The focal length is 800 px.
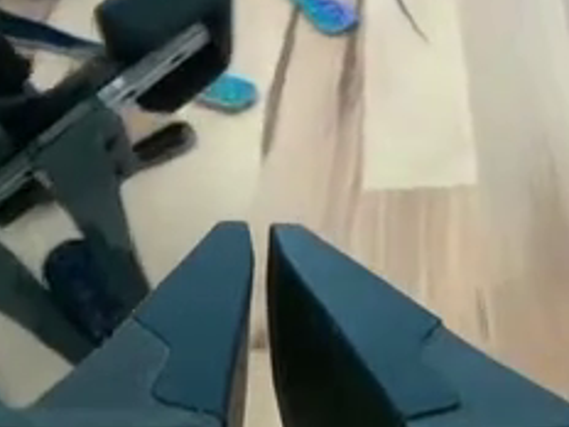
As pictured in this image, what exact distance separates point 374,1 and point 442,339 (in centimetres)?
34.0

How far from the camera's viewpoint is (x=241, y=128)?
1.150ft

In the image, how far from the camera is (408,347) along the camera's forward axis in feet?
0.244

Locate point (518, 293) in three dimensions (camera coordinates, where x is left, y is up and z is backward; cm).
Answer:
(-7.4, -2.5, -27.3)

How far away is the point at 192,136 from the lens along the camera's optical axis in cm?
35.2

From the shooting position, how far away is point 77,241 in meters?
0.232

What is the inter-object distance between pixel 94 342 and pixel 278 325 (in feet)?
0.488

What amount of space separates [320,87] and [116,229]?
15.7 cm

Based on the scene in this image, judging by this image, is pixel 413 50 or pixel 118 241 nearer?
pixel 118 241

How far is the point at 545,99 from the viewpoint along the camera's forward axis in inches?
12.96

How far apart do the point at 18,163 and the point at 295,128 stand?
14.7cm

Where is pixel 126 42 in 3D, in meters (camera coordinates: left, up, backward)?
(0.048, 0.051, -0.231)

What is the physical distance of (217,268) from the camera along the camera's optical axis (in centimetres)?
9.1

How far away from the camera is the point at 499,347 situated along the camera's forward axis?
261 mm

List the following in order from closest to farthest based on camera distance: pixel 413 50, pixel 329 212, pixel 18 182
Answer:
pixel 18 182
pixel 329 212
pixel 413 50

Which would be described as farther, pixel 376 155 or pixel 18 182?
pixel 376 155

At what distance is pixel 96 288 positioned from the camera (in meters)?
0.229

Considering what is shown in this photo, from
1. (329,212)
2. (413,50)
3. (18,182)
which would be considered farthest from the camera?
(413,50)

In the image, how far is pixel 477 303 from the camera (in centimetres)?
27.2

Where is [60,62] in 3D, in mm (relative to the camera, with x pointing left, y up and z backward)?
(122, 81, -412)

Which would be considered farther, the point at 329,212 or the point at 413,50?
the point at 413,50

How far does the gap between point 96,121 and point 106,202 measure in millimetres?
24

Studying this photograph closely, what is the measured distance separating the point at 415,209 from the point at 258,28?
0.480 ft
